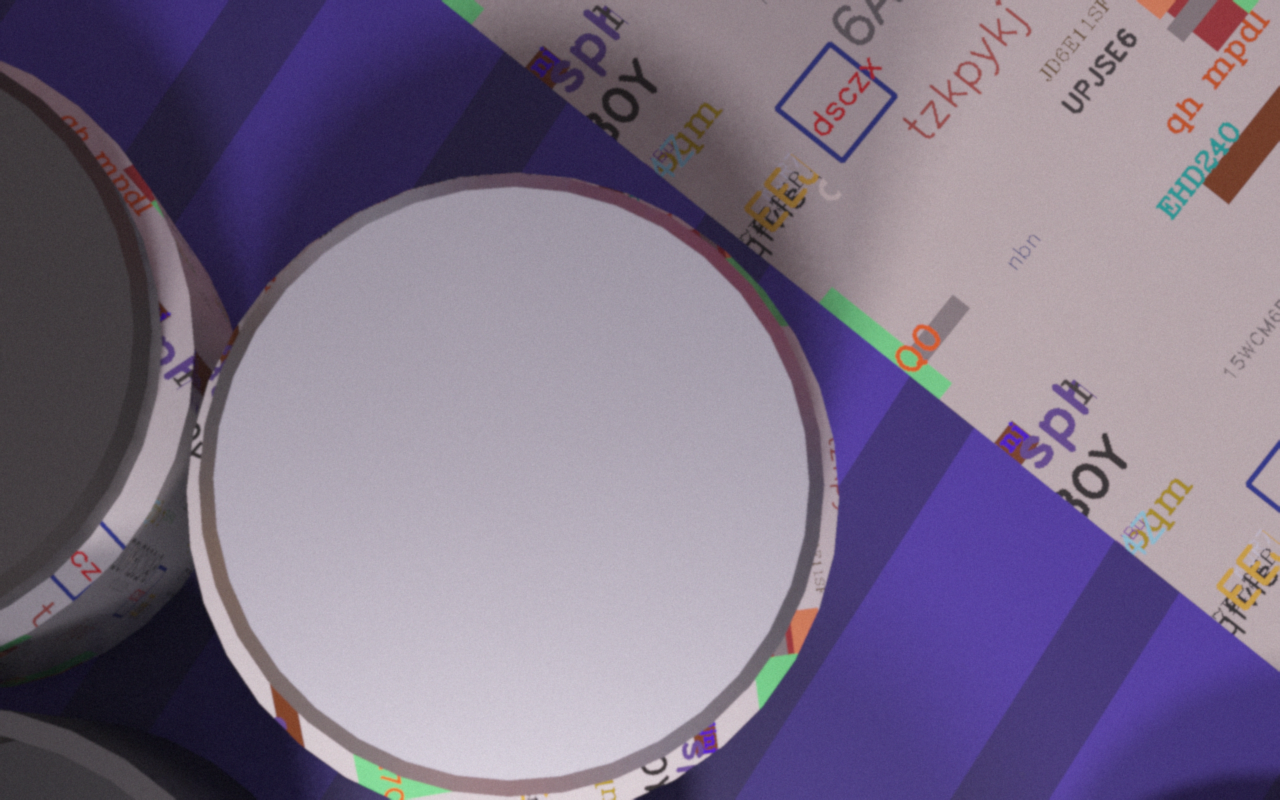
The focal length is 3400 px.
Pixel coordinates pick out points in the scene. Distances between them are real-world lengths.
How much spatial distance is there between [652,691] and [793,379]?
4.1 cm

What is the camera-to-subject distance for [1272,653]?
518 mm

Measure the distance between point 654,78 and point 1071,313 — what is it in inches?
2.90

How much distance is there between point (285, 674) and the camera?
40.2 centimetres

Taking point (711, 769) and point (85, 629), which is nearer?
point (85, 629)

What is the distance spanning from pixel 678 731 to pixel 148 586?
106mm

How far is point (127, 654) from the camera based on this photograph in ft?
1.684

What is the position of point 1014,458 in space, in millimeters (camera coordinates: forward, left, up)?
(520, -57, -9)

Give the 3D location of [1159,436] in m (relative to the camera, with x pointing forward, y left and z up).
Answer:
(0.521, -0.080, -0.006)

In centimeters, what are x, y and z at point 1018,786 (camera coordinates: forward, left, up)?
(51.5, -5.7, -5.8)

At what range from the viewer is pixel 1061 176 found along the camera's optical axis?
525 mm

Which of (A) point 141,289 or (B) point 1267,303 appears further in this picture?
(B) point 1267,303

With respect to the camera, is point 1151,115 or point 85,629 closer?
point 85,629

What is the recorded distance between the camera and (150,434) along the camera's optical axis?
0.433 m

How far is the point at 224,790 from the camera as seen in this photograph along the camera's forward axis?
0.476m

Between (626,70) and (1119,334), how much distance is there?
0.086 m

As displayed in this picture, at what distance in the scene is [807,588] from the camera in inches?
16.66

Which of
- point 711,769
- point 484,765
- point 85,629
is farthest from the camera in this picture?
point 711,769

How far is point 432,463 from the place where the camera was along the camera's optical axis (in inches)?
15.97

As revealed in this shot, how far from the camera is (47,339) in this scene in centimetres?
41.8

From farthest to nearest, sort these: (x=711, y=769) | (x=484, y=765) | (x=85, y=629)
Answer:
(x=711, y=769), (x=85, y=629), (x=484, y=765)

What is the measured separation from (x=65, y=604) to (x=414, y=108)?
12.1 cm

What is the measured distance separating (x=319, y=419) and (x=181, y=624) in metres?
0.117
